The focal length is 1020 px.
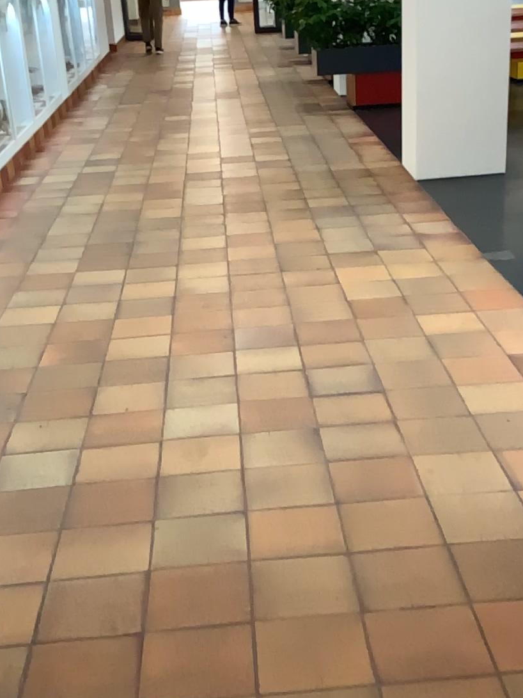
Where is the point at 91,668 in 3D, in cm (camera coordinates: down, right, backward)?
(69, -37, -221)

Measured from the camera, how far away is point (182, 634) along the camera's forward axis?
90.4 inches

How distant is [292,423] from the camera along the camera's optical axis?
327cm

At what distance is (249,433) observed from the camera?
10.6 ft

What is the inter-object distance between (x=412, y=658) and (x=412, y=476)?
0.81 metres

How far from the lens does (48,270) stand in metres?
4.94

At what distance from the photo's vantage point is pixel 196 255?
4.99 metres

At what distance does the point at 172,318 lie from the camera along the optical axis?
424 cm

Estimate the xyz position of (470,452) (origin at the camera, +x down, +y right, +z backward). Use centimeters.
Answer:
(31, 62, -303)

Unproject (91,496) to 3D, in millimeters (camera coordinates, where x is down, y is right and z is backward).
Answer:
(419, -485, -2912)

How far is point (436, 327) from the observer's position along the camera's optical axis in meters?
3.96

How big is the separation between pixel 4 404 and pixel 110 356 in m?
0.49

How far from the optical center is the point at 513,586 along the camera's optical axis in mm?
2383

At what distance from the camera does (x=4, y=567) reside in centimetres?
260
